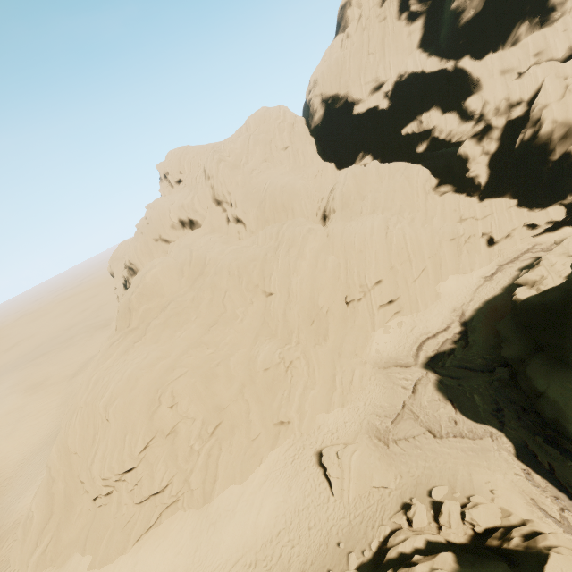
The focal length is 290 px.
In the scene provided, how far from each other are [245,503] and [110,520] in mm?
9377

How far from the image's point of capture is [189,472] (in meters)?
21.2

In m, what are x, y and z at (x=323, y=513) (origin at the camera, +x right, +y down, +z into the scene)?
(2.47, 14.80, 18.61)

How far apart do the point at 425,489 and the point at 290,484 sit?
30.4 ft

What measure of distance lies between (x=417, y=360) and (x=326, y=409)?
9.36 meters

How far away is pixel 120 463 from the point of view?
1905 centimetres

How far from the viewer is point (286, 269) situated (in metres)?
28.9

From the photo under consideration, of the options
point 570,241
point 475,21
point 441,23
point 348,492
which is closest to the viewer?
point 348,492

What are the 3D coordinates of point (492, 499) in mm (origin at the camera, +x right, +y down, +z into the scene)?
(10852, 11180, 15000)

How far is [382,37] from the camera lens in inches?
1581

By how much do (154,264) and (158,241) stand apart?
56.4 feet

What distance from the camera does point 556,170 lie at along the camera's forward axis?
102ft

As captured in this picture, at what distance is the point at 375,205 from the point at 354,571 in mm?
33327

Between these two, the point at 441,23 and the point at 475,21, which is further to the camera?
the point at 441,23

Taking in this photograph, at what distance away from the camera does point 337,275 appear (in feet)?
96.0

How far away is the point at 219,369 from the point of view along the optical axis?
76.5 ft

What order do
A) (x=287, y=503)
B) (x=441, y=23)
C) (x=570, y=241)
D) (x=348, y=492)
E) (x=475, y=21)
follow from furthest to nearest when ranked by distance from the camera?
(x=441, y=23) → (x=475, y=21) → (x=570, y=241) → (x=287, y=503) → (x=348, y=492)

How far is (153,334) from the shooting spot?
2505 centimetres

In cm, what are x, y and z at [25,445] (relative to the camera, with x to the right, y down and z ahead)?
(-3094, 1895, 3397)

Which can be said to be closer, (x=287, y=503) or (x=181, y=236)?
(x=287, y=503)

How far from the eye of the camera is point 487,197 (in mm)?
34531

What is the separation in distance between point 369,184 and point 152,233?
32735mm

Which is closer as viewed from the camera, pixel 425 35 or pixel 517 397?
pixel 517 397
